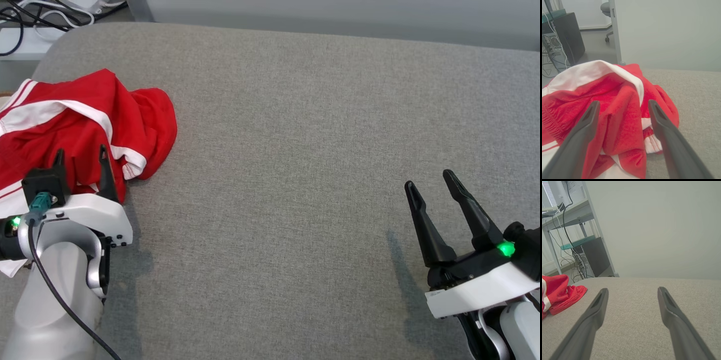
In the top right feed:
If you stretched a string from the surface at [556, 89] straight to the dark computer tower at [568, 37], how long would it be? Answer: Approximately 127.7 centimeters
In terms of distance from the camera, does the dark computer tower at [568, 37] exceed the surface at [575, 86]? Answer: Yes
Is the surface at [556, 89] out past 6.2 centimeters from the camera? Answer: Yes
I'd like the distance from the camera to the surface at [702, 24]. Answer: Approximately 50.8 centimeters
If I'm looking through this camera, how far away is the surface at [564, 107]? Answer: Approximately 13.5 centimeters
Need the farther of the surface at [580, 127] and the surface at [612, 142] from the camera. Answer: The surface at [612, 142]
